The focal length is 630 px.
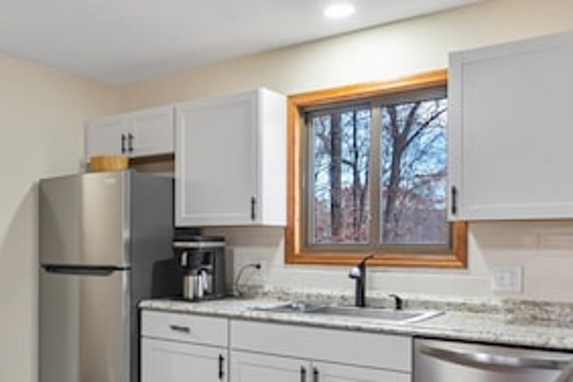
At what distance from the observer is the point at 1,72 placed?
12.5 feet

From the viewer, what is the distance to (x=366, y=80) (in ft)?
12.2

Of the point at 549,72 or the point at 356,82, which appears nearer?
the point at 549,72

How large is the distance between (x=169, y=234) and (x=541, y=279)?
6.56 ft

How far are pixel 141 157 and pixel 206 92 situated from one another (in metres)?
0.61

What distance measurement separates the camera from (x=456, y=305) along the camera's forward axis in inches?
133

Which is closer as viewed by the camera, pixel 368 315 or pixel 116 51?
pixel 368 315

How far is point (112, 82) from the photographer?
15.1 feet

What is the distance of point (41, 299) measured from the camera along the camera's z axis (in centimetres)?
384

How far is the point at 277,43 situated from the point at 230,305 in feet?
5.18

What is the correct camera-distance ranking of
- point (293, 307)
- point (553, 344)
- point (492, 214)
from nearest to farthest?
1. point (553, 344)
2. point (492, 214)
3. point (293, 307)

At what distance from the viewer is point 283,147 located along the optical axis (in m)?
3.89

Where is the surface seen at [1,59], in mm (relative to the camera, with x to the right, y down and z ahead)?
(-1786, -827, 3799)

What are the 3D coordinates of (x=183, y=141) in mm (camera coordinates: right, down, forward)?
(-654, -308, 3954)

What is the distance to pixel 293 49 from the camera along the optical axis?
396cm

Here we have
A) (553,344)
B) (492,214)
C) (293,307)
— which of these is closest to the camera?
(553,344)

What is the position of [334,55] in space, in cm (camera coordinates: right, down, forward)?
(24, -76, 383)

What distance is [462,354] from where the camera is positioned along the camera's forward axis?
8.72 feet

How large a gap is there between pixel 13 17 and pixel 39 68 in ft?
2.91

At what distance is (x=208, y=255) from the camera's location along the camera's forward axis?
3948mm

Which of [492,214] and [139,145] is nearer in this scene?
[492,214]

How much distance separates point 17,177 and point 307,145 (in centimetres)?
184

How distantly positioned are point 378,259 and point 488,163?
84 centimetres
